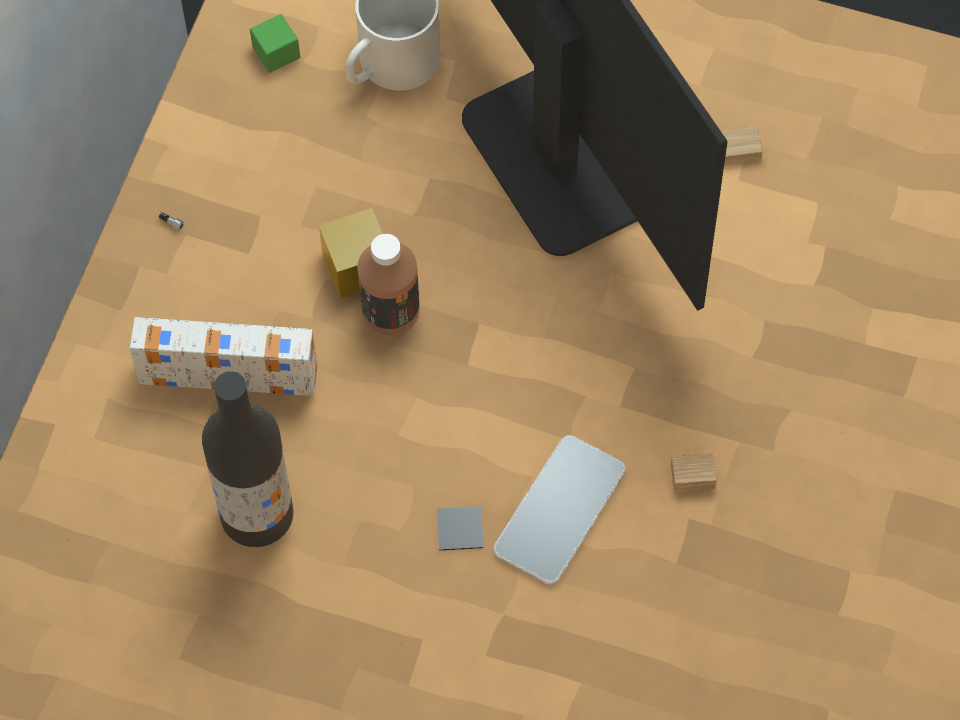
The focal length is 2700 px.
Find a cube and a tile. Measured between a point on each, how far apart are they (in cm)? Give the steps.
Cube: at (275, 43), depth ≈ 299.4 cm
Tile: at (460, 528), depth ≈ 277.3 cm
Difference in the image plane ≈ 56.3 cm
Depth difference = 299.4 - 277.3 = 22.1 cm
Straight-line distance = sqrt(difference in the image plane^2 + depth difference^2) = sqrt(56.3^2 + 22.1^2) = 60.5 cm
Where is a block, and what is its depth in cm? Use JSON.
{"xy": [347, 247], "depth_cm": 285.6}
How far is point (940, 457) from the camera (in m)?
2.807
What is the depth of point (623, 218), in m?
2.926
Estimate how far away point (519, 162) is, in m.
2.958
